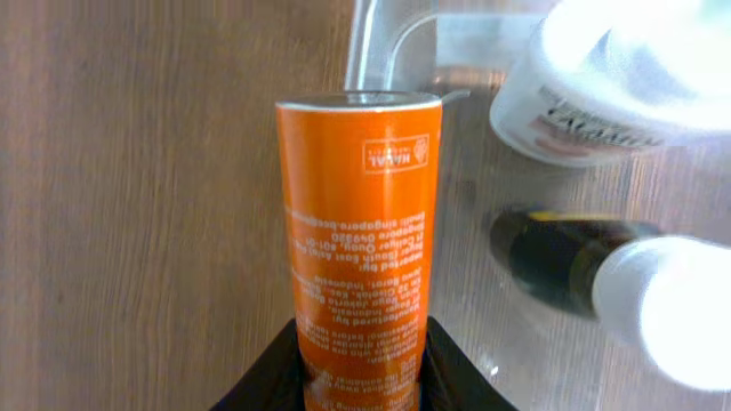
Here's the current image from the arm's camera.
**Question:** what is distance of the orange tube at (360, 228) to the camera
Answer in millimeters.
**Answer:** Depth: 64 millimeters.

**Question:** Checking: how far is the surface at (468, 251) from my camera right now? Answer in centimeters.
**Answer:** That's 19.8 centimeters.

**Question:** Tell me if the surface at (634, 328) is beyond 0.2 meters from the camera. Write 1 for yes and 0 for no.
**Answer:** 0

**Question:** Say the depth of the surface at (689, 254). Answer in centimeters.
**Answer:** Close to 8.5 centimeters.

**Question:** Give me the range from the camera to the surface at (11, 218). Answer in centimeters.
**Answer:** Roughly 26.5 centimeters.

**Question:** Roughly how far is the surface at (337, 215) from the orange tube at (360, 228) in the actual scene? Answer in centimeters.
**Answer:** 0.5 centimeters

